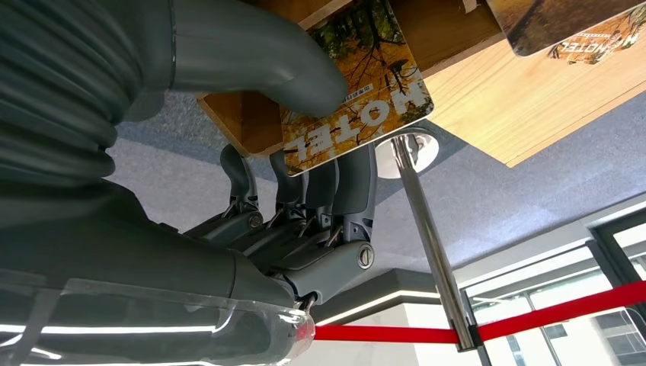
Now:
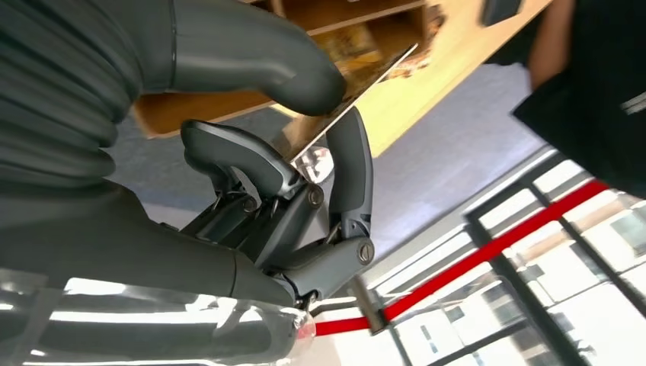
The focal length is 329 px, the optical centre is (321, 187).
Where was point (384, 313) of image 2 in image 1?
[477, 331]
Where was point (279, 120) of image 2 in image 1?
hidden
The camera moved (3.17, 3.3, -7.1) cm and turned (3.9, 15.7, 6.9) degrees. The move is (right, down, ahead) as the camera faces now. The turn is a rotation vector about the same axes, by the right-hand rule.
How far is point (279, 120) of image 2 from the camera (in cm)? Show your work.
In image 1: hidden, so can't triangulate
Depth ≈ 133.7 cm
